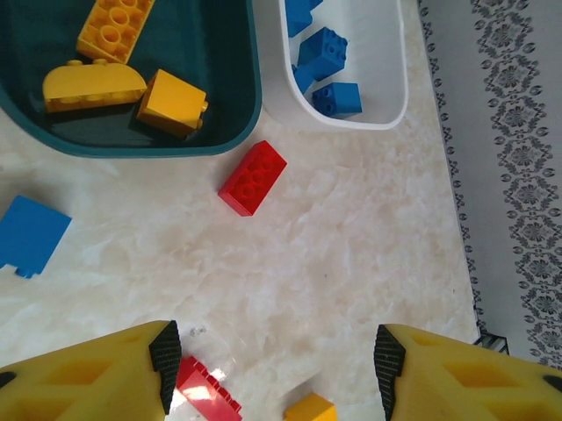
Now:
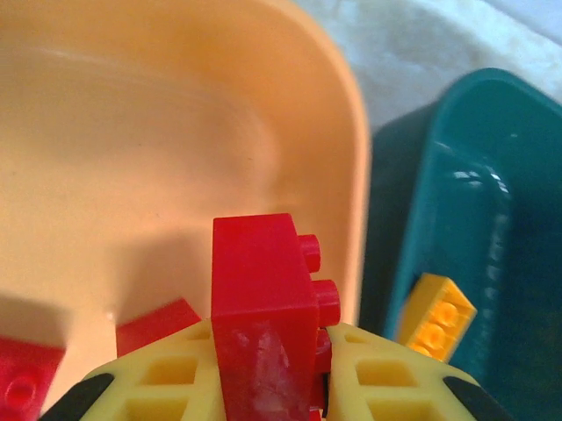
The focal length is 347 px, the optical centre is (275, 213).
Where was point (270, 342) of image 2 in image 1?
moved
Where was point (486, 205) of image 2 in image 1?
out of view
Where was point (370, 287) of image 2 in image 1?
out of view
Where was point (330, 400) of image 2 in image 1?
on the gripper
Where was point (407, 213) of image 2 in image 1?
out of view
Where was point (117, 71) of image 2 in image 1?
out of view
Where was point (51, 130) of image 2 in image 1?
out of view
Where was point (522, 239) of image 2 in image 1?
out of view
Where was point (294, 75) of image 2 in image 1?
out of view
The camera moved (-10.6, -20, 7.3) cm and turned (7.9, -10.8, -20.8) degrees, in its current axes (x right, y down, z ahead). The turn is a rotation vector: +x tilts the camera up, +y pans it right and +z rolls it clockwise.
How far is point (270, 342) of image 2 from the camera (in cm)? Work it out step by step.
Same point in image 1: it moved, so can't triangulate
Estimated depth ≈ 6.1 cm
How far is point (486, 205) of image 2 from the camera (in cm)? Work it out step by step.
Same point in image 1: out of view, so can't triangulate
Estimated depth ≈ 25.1 cm
